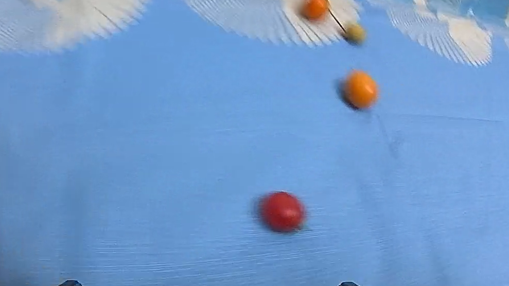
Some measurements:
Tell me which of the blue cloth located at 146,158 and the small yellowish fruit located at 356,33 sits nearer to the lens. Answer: The blue cloth.
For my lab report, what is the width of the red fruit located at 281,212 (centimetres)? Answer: 3.4 cm.
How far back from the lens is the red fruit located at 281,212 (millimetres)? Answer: 280 mm.
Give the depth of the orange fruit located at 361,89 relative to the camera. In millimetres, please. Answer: 356 mm.
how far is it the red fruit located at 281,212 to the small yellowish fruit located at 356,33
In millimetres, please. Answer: 290 mm.
